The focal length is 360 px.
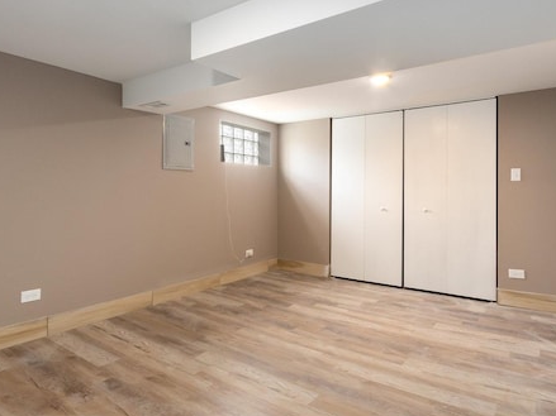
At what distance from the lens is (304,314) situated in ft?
11.8

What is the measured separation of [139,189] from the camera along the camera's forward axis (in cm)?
379

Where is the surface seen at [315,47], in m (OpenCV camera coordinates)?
(0.22, -0.93, 2.06)

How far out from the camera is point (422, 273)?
4351mm

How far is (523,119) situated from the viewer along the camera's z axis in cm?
367

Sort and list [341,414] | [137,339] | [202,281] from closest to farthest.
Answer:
1. [341,414]
2. [137,339]
3. [202,281]

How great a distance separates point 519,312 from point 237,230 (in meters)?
3.33

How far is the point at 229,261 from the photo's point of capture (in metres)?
4.83

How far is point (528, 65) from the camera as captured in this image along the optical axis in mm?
2861

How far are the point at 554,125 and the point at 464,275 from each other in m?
1.79

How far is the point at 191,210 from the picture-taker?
433 centimetres

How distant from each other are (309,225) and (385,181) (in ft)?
4.28

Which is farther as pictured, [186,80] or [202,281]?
[202,281]

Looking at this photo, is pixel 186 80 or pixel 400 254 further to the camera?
pixel 400 254

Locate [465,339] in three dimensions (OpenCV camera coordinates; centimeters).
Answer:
(153, 107, 295)

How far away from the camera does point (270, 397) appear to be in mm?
2162

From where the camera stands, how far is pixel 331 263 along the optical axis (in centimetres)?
513

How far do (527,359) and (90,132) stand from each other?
3.99 m

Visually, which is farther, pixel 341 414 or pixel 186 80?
pixel 186 80

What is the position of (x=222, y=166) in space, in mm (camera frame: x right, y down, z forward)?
(-715, -543, 4680)

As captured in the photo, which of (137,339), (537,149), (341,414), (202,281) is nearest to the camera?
(341,414)

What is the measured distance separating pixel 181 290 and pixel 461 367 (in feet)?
9.52

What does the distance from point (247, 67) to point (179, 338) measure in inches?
86.4
